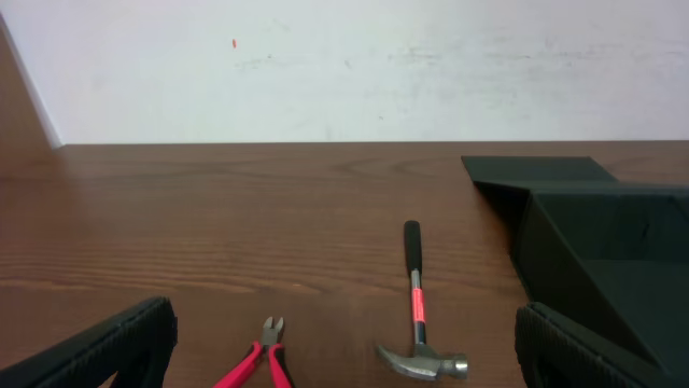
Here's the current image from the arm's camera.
<question>Which way, and how far, should the hand shift sideways to be centered on the pliers? Report lengths in m.</question>
<answer>Left 0.06 metres.</answer>
<question>What advance is still needed to bring the fingertips level with the pliers? Report lengths in m.</question>
<answer>0.12 metres.</answer>
